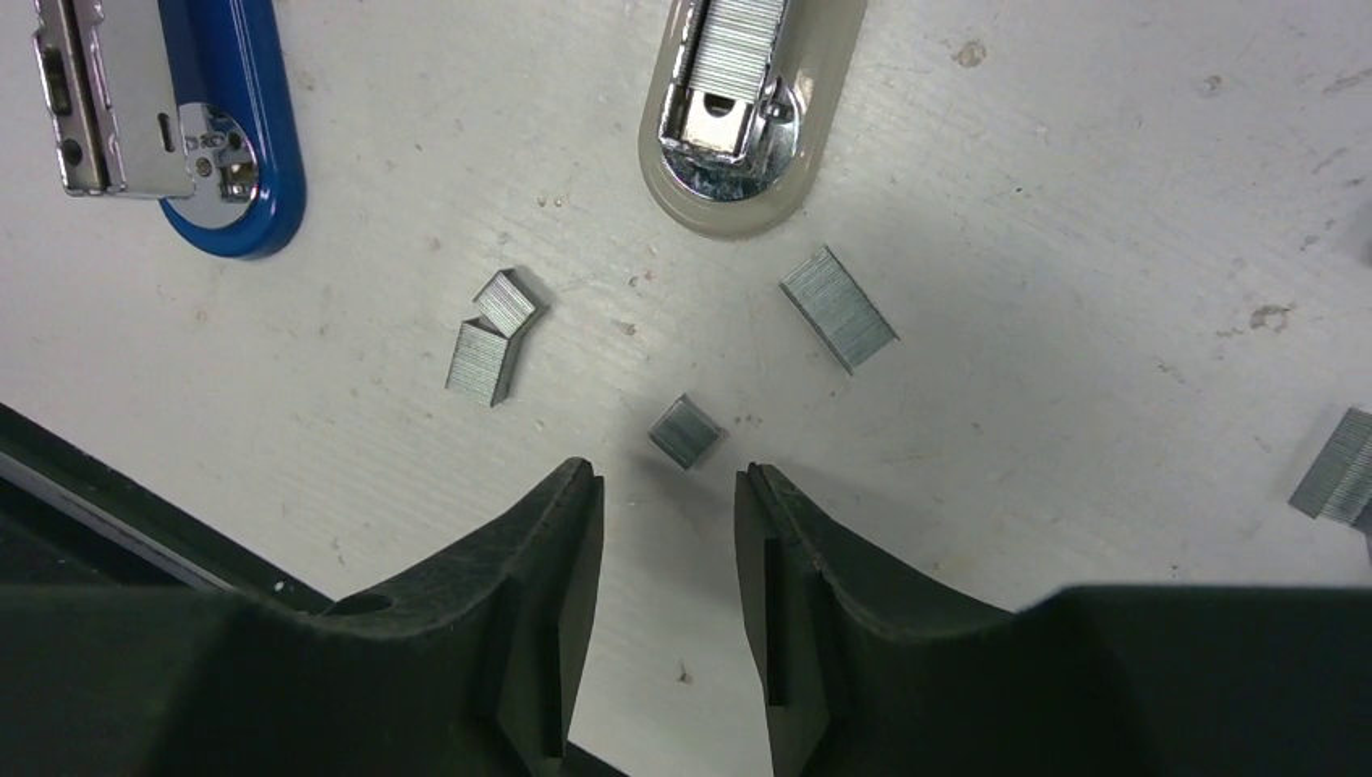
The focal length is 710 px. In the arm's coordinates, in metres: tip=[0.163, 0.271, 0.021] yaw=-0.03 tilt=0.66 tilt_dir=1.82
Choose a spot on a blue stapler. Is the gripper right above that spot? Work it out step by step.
Blue stapler: pixel (164, 68)
Where the gripper would land: (680, 450)
Offset right in the picture ≈ -0.107 m
Offset up in the picture ≈ 0.082 m
Picture right, in the arm's axes = (cos(yaw), sin(yaw)) = (cos(-0.03), sin(-0.03)) = (1.000, -0.030)
Picture up, in the arm's axes = (-sin(yaw), cos(yaw)) = (0.030, 1.000)
Move = offset right · picture right + offset up · picture up = -0.107 · (1.000, -0.030) + 0.082 · (0.030, 1.000) = (-0.105, 0.085) m
New position = tip + move = (0.163, 0.271) + (-0.105, 0.085) = (0.058, 0.356) m
Distance to move = √((-0.105)² + 0.085²) = 0.135 m
Lined up (within 0.02 m)? 0.135 ≥ 0.02, so no
